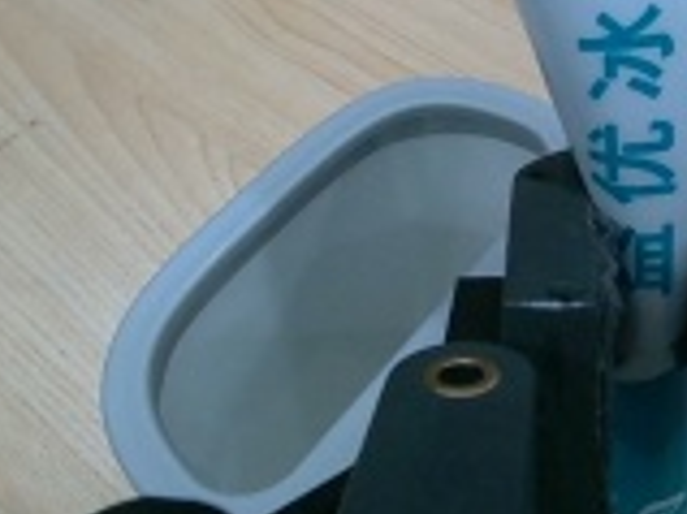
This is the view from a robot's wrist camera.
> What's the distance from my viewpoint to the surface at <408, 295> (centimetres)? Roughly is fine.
18
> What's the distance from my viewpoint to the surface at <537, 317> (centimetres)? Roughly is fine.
8
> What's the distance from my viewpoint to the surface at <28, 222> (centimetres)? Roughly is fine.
29
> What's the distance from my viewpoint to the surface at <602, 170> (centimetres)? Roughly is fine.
8
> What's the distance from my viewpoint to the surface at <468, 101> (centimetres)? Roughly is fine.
15
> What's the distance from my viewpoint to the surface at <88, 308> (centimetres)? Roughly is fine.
27
